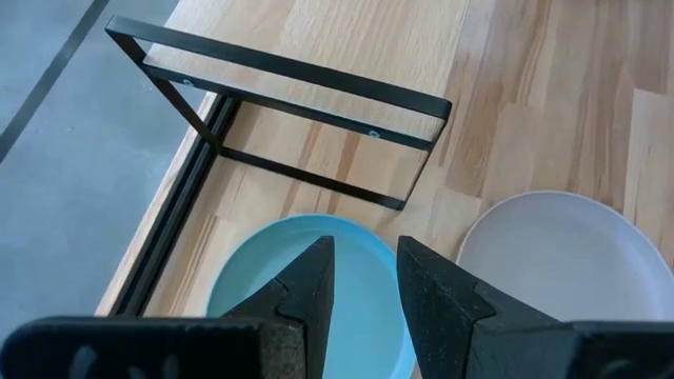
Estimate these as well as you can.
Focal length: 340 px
Where the pale white plate at x=553, y=247 is the reference, is the light blue plate at x=371, y=353 right or left of it in the photo?
Options: left | right
left
Quick question: up or down in the image to get the gripper closer to the light blue plate at x=371, y=353?
Options: down | up
down
Along the gripper's pointing axis, does a displacement of 0.3 m bring the fingertips beyond the plane level with the pale white plate at x=553, y=247?
Options: No | Yes
Yes
On screen, must the light blue plate at x=371, y=353 move down or up to reach the pale white plate at x=553, y=247?
Options: down | up
up
After a forward step of 0.09 m, would the gripper's fingertips sit beyond the light blue plate at x=371, y=353?
Options: Yes | No
No
